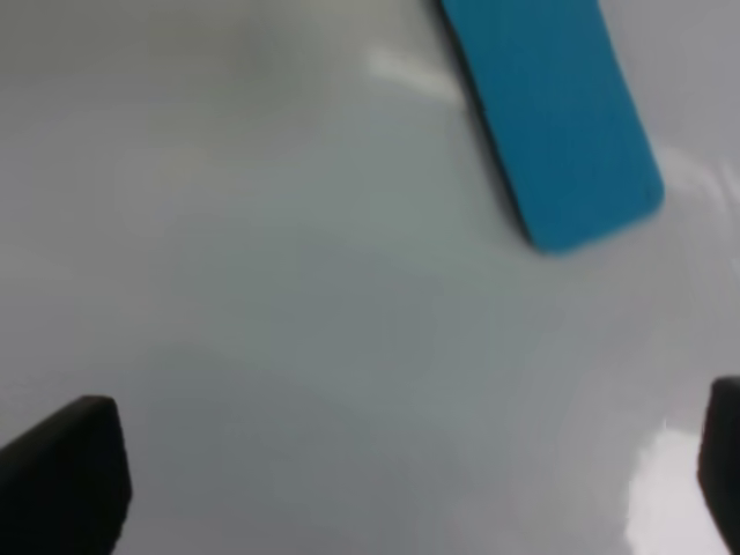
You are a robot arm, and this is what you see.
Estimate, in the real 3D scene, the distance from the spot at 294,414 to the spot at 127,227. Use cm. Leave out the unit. 8.5
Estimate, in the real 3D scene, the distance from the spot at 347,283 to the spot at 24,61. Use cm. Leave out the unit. 12.8
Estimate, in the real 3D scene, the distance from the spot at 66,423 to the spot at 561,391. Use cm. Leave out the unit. 17.8
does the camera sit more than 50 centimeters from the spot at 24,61 No
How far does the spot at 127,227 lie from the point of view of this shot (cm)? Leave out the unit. 23.7
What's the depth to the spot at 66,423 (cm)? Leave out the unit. 11.1
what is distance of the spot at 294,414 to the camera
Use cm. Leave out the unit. 24.6
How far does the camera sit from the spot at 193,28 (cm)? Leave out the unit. 23.0
